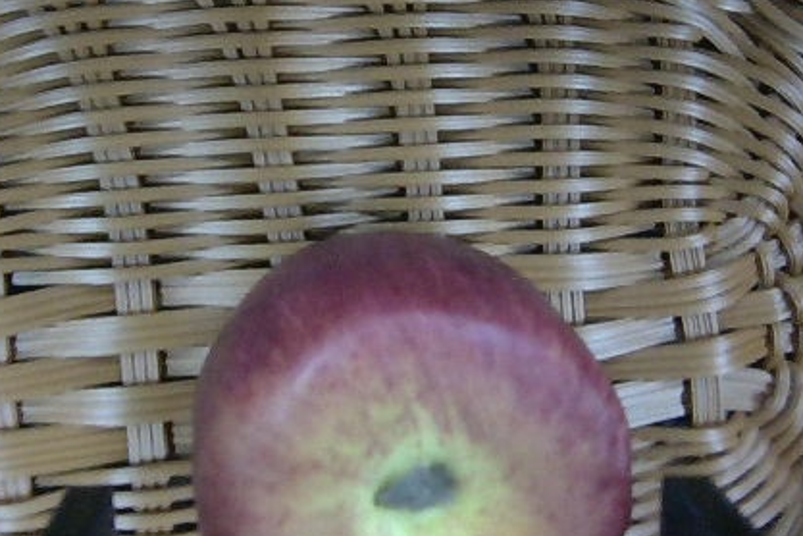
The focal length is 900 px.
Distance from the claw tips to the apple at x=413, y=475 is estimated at 1.4 inches.
